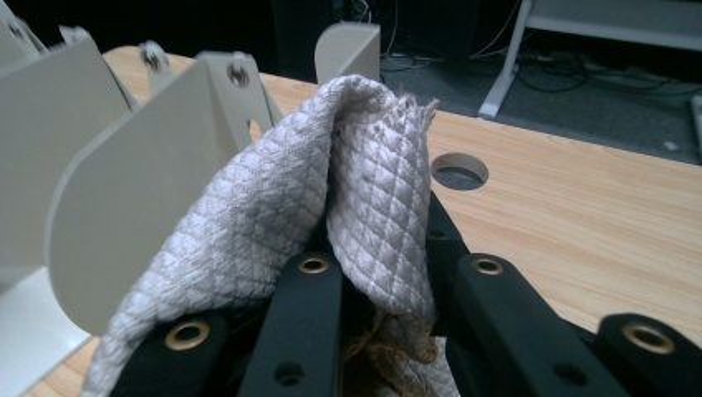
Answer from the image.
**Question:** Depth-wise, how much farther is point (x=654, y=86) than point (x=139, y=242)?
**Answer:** 54.3 inches

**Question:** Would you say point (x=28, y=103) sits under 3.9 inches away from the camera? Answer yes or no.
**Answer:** no

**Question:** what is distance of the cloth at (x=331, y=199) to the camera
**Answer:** 3.2 inches

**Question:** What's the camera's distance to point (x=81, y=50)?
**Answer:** 6.9 inches

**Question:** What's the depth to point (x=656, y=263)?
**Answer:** 9.5 inches

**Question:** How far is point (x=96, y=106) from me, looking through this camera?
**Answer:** 7.4 inches

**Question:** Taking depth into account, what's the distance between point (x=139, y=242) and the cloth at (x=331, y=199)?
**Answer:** 3.5 inches

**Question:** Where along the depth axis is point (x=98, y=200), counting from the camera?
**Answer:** 4.4 inches

